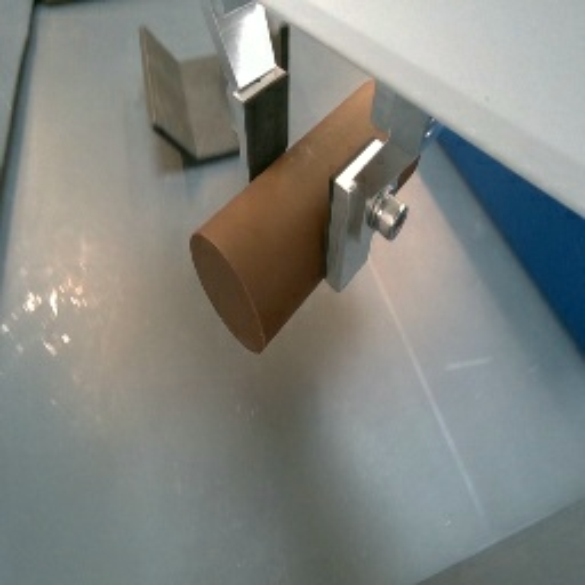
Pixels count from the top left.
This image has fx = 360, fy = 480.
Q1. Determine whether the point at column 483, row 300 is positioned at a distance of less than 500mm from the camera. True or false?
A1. True

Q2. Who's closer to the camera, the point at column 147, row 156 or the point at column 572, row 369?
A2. The point at column 572, row 369

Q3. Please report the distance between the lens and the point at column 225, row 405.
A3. 201mm

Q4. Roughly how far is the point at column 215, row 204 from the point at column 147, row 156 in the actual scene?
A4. 76mm

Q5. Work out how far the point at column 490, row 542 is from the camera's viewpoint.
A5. 171mm

